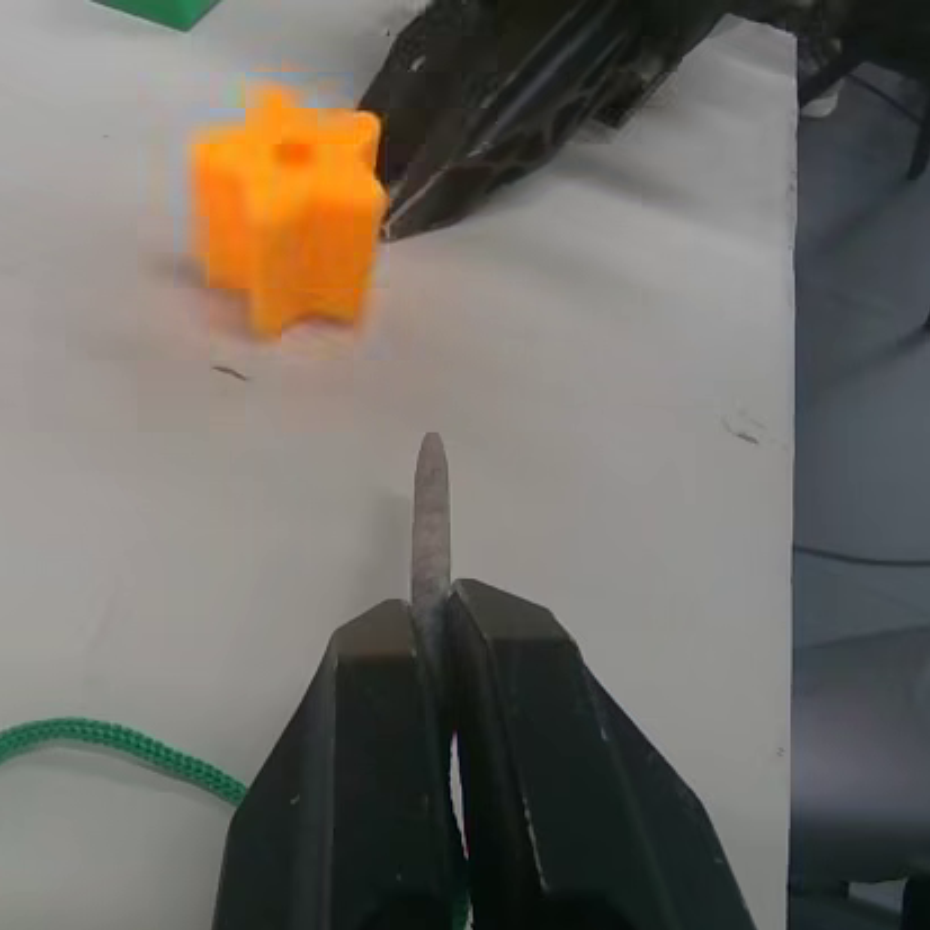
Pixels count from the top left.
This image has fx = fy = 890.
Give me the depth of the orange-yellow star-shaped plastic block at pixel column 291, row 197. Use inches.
5.7in.
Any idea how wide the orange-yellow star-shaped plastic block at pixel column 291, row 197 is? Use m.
0.033m.
